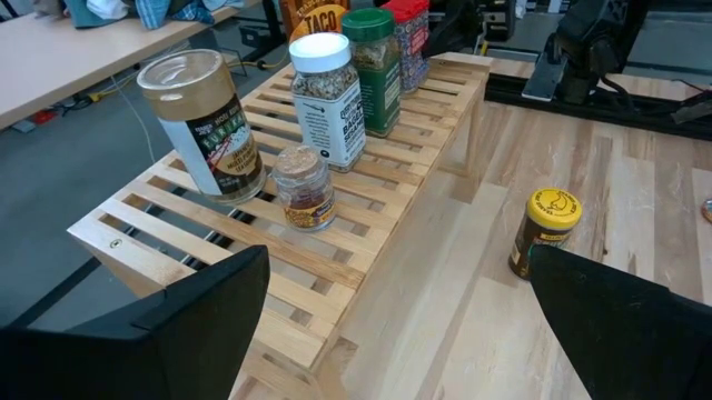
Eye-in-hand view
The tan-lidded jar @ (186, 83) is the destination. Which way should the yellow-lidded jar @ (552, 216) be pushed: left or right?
left
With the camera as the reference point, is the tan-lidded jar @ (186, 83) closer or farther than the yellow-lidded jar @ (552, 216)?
closer
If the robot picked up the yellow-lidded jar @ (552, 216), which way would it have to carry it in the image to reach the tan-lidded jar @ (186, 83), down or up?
up
